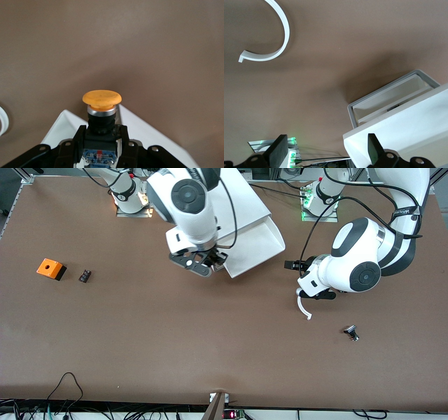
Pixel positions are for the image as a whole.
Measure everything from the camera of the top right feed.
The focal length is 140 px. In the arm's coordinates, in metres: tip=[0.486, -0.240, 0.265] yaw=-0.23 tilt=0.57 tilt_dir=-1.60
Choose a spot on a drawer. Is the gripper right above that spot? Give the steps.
Drawer: at (392, 97)
Going straight down, the gripper lands at: (320, 50)
Error right in the image ≈ 0.239 m
Error up in the image ≈ -0.183 m
Image right, in the arm's axes = (cos(yaw), sin(yaw)) = (cos(-0.23), sin(-0.23)) = (0.974, -0.228)
Image up, in the arm's axes = (-sin(yaw), cos(yaw)) = (0.228, 0.974)
Move = error right × image right + error up × image up = 0.239 × (0.974, -0.228) + (-0.183) × (0.228, 0.974) = (0.191, -0.233) m
Target = tip + move = (0.486, -0.240) + (0.191, -0.233) = (0.677, -0.473) m
Length of the move = √(0.191² + (-0.233)²) = 0.301 m
Lined up (within 0.02 m)? 0.301 ≥ 0.02, so no
